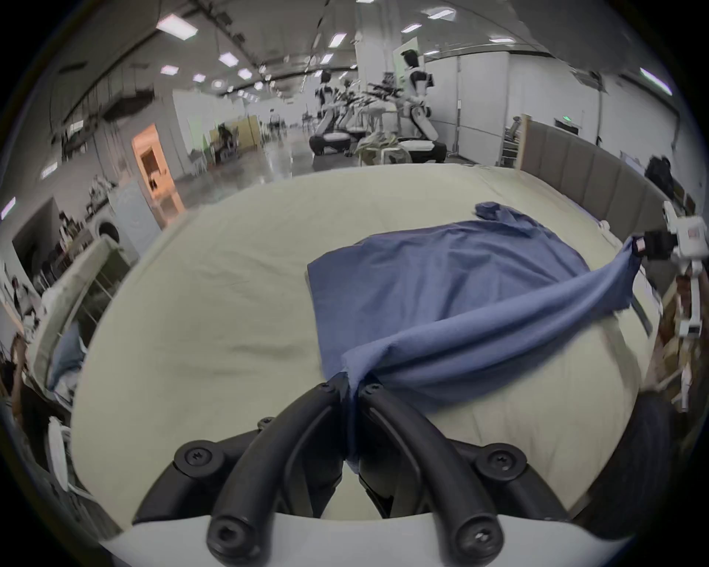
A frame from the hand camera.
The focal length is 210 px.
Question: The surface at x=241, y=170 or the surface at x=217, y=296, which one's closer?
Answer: the surface at x=217, y=296

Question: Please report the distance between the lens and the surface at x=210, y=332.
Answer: 277mm

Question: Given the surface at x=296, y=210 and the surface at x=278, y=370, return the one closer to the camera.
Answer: the surface at x=278, y=370

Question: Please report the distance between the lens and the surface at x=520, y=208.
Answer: 521mm

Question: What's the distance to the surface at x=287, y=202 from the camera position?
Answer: 607mm

